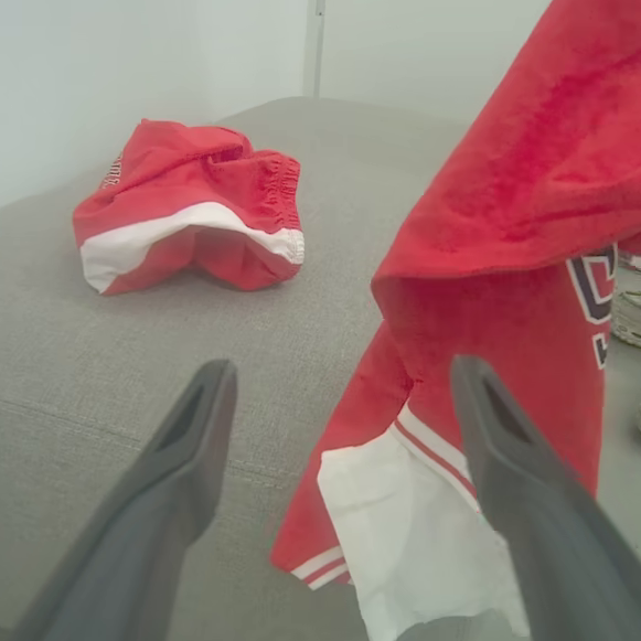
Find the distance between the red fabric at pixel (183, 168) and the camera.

38.8 cm.

